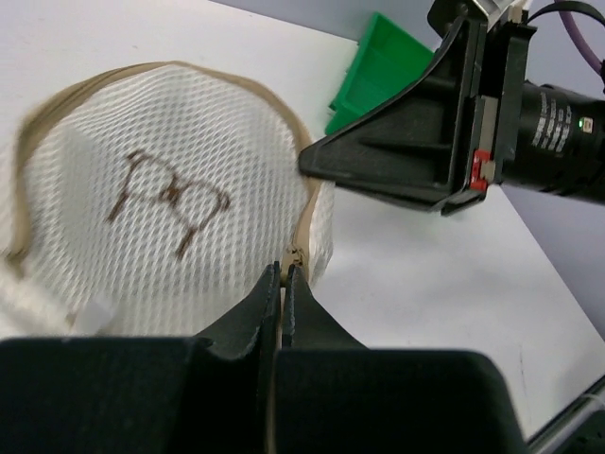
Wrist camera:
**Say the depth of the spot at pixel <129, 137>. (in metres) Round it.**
0.18

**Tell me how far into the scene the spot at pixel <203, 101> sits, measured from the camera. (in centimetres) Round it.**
20

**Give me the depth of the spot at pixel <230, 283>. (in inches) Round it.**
6

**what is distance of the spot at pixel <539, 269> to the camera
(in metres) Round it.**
0.61

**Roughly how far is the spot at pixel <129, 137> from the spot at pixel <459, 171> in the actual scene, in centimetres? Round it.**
16

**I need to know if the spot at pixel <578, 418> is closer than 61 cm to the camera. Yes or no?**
yes

